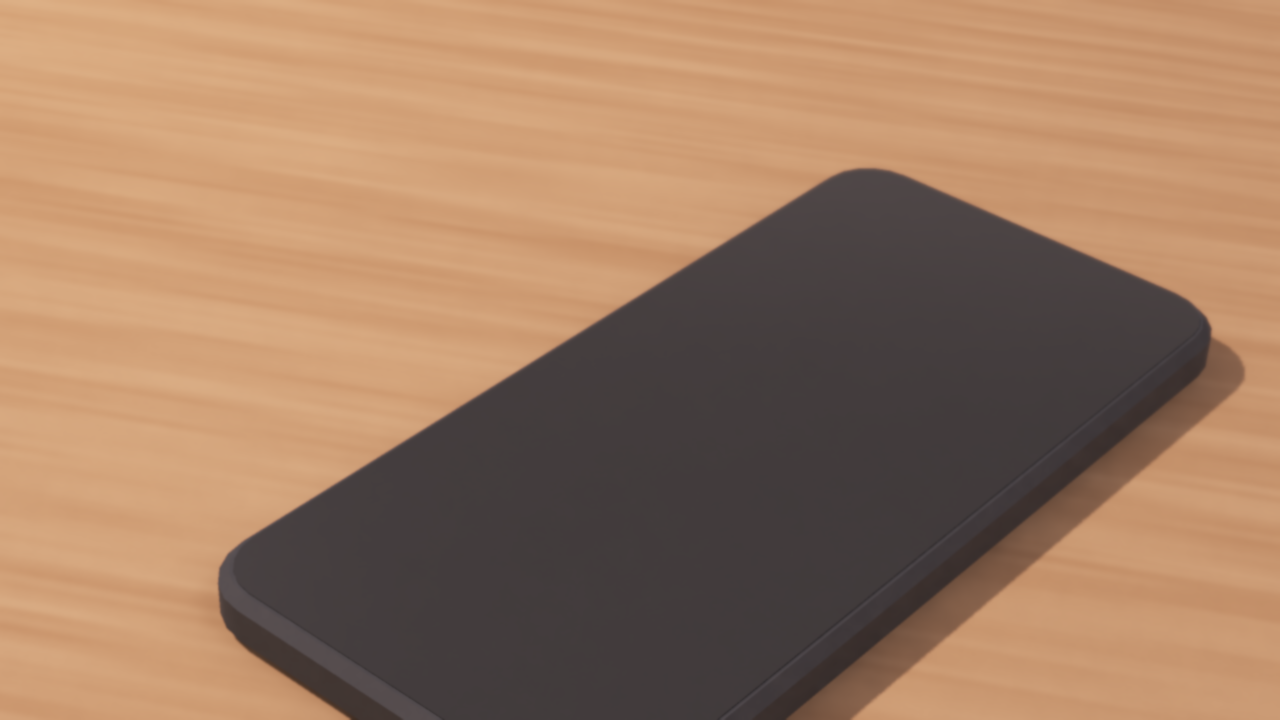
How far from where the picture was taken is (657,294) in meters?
0.38

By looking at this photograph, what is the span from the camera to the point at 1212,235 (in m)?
0.41

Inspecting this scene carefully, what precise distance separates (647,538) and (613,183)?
104 mm

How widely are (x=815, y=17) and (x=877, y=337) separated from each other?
117mm

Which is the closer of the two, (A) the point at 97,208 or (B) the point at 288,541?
(B) the point at 288,541

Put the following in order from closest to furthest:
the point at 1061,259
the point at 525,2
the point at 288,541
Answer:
the point at 288,541 < the point at 1061,259 < the point at 525,2

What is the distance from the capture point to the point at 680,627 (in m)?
0.32

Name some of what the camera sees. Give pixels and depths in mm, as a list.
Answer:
- phone (722, 473): 341 mm

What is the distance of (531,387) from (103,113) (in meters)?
0.12

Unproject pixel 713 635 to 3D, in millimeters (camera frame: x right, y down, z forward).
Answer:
(9, 34, 314)

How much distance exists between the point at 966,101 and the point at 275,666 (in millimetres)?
183

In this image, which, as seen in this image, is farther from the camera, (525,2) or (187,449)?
(525,2)

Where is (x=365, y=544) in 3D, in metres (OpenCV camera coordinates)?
(-0.035, 0.024, 0.326)

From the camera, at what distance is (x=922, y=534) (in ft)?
1.09

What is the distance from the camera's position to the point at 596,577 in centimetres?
32.2

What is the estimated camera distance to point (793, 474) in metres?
0.34

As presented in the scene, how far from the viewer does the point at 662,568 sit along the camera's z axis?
324 mm

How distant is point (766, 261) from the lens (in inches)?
15.14
